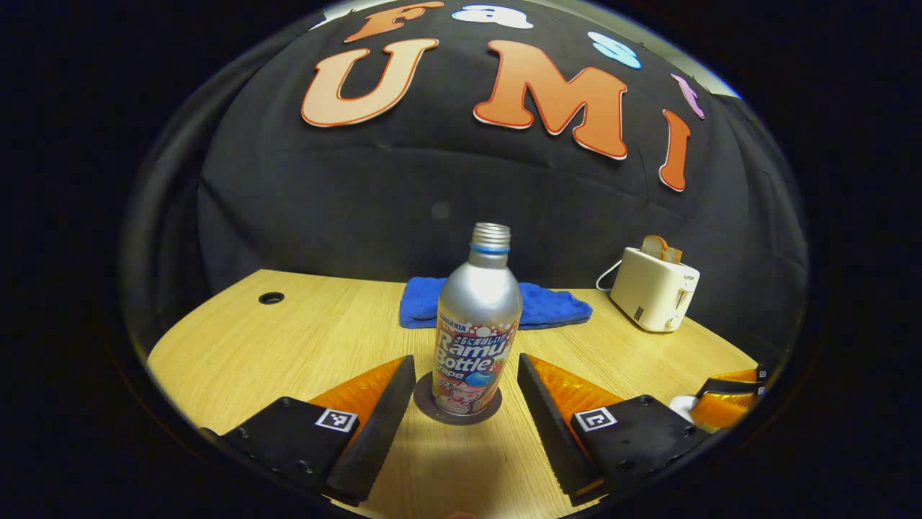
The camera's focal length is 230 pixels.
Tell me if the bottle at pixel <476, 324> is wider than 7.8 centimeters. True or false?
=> False.
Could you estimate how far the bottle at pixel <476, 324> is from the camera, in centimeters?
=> 14.7 centimeters.
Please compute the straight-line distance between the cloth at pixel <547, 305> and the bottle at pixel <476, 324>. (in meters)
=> 0.295 meters.
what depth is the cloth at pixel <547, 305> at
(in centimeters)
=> 39.7 centimeters.
